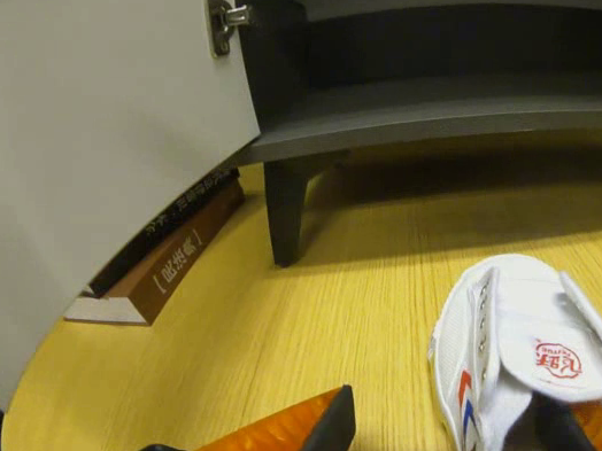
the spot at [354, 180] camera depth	18 inches
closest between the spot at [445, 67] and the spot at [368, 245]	the spot at [368, 245]
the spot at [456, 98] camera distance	10 inches
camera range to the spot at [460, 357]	6 inches
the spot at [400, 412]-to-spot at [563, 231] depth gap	3 inches
